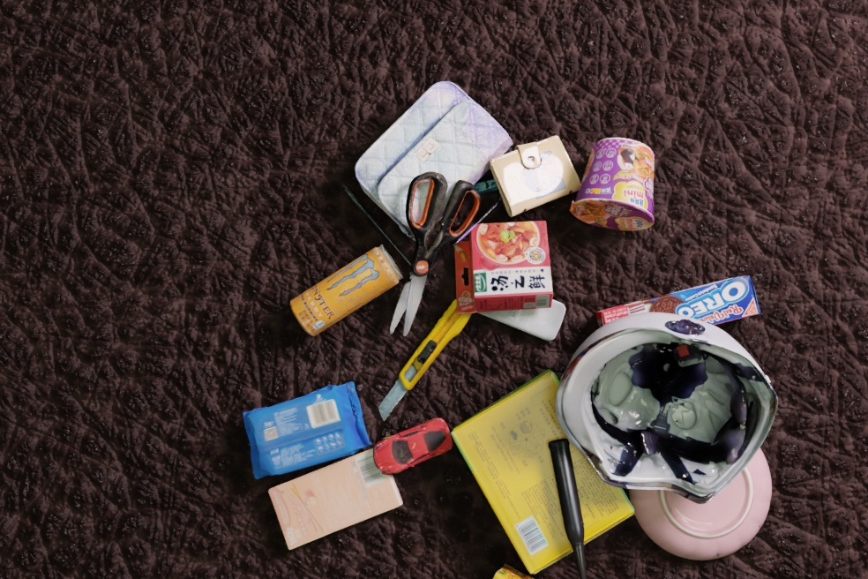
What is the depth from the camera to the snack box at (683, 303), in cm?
108.3
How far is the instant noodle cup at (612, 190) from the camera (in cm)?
108.0
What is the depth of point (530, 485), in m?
1.018
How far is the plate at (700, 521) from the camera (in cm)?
106.6
